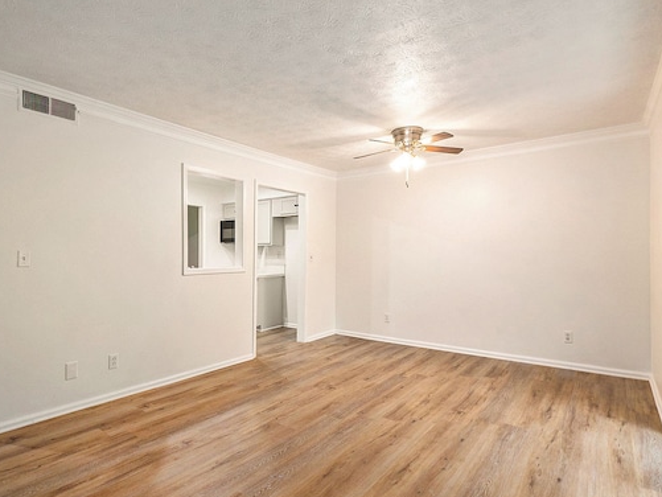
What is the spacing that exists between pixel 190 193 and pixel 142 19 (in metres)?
4.71

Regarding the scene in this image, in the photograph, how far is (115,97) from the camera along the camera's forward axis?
3074 mm

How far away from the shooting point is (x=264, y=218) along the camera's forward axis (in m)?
6.78

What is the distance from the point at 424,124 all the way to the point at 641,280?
2714 millimetres

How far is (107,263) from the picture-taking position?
327cm

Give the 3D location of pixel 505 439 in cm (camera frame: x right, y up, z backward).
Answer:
(122, -135, -286)

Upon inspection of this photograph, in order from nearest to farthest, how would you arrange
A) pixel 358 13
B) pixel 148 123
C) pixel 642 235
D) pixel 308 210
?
pixel 358 13
pixel 148 123
pixel 642 235
pixel 308 210

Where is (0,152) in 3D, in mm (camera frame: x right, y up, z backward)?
(-2380, 690, -2621)

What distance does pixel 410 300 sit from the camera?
18.3ft

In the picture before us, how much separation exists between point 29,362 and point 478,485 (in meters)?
3.18

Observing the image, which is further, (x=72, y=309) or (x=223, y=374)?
(x=223, y=374)

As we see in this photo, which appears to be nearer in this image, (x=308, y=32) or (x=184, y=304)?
(x=308, y=32)

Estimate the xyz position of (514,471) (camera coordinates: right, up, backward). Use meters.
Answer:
(1.10, -1.34, -2.45)

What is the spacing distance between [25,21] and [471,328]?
516 centimetres

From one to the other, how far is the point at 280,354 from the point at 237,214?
1.86 m

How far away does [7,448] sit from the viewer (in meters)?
2.40

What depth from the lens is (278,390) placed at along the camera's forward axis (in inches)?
145

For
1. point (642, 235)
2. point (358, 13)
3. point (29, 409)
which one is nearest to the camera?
point (358, 13)

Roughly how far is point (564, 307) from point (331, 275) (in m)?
3.07

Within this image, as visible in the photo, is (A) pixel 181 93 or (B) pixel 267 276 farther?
(B) pixel 267 276

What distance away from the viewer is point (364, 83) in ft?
9.74

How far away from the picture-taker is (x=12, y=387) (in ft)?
8.76

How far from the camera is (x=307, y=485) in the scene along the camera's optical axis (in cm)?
219
